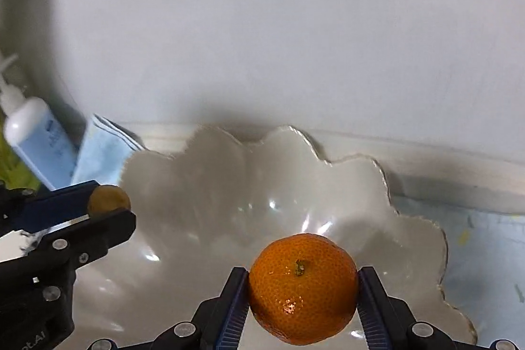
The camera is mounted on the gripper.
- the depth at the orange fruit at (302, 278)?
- 10.1 cm
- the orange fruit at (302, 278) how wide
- 4.1 cm
